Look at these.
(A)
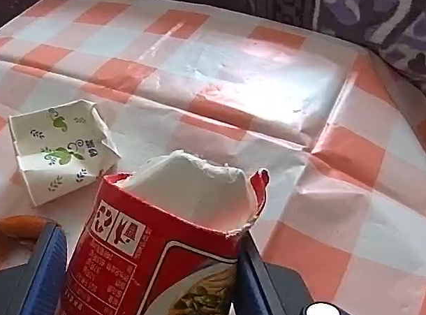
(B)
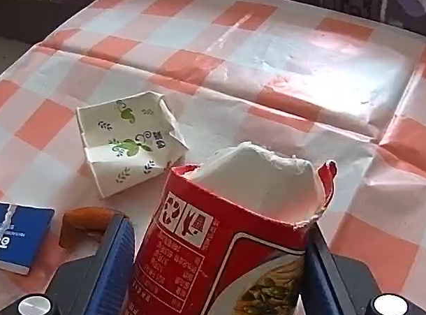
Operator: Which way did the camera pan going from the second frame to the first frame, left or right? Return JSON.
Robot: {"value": "right"}
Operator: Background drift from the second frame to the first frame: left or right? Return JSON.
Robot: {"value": "left"}
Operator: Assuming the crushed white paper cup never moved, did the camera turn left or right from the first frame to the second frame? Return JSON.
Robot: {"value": "left"}
